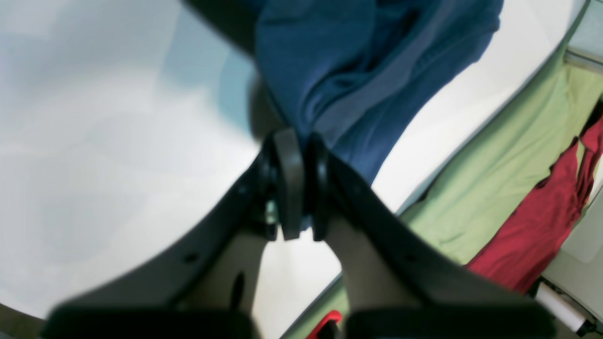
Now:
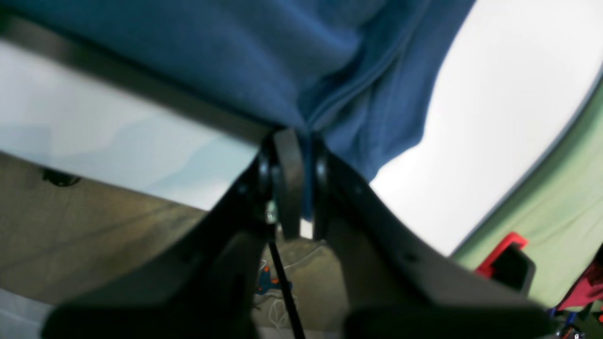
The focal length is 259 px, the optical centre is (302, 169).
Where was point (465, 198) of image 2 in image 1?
[292, 297]
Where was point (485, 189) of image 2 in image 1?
[307, 290]
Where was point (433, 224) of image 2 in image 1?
[269, 314]
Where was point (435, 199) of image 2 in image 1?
[269, 300]
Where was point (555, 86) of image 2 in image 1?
hidden
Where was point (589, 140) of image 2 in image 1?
hidden
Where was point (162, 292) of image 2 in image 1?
on the gripper
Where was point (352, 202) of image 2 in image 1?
on the gripper
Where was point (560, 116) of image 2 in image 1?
hidden
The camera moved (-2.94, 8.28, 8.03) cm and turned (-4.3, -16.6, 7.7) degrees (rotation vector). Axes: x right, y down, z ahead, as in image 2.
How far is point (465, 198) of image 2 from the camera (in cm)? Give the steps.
Same point in image 1: (292, 297)
Lens distortion: small
Corrected for the turn = (292, 297) rotated by (4.3, 16.6, -7.7) degrees = (384, 273)
Parallax in x = 384 - 465 = -81 px
Pixels from centre = 384 - 302 = 82 px
Depth = (focal length × move right - pixels from centre × move ahead) / parallax = (259 × (-2.94) - 82 × 8.03) / (-81) = (-761.46 - 658.46) / (-81) = -1419.92 / (-81) = 17.5 cm
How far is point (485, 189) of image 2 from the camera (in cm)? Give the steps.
Same point in image 1: (307, 290)
Lens distortion: small
Corrected for the turn = (307, 290) rotated by (4.3, 16.6, -7.7) degrees = (399, 266)
Parallax in x = 399 - 485 = -86 px
Pixels from centre = 399 - 302 = 97 px
Depth = (focal length × move right - pixels from centre × move ahead) / parallax = (259 × (-2.94) - 97 × 8.03) / (-86) = (-761.46 - 778.91) / (-86) = -1540.37 / (-86) = 17.9 cm
